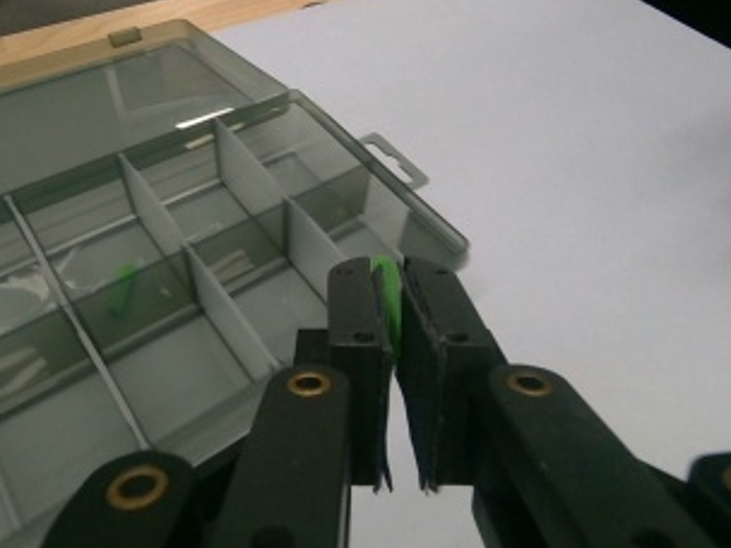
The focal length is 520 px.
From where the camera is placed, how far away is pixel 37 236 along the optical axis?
0.233 metres

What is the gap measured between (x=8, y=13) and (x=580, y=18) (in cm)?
169.1

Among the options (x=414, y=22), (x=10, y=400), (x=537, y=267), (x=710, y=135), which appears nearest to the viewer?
(x=10, y=400)

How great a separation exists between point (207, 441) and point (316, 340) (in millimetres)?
110

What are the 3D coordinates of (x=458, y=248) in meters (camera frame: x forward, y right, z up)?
(0.222, 0.038, 0.011)

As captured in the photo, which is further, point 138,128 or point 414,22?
point 414,22

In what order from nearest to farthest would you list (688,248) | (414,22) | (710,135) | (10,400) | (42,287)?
(10,400)
(42,287)
(688,248)
(710,135)
(414,22)

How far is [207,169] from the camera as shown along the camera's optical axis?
0.266 m

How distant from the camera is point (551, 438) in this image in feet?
0.204

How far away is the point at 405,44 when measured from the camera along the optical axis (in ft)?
1.267

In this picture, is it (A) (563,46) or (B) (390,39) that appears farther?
(A) (563,46)

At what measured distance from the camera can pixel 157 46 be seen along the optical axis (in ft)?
1.093

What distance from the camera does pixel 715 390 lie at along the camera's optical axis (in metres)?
0.249

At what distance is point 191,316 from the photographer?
22.7 centimetres

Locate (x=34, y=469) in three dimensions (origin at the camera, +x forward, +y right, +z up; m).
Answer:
(0.183, -0.121, -0.072)

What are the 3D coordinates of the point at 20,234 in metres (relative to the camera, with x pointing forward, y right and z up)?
(0.229, -0.159, 0.018)

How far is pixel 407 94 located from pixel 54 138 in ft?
0.712

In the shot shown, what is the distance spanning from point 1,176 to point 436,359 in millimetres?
265

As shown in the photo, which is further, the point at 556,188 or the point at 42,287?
the point at 556,188

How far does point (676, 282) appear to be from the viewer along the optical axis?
0.286 meters

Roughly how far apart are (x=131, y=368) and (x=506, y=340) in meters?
0.166

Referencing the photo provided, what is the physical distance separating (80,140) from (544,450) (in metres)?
0.294

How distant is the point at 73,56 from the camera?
31.3 cm
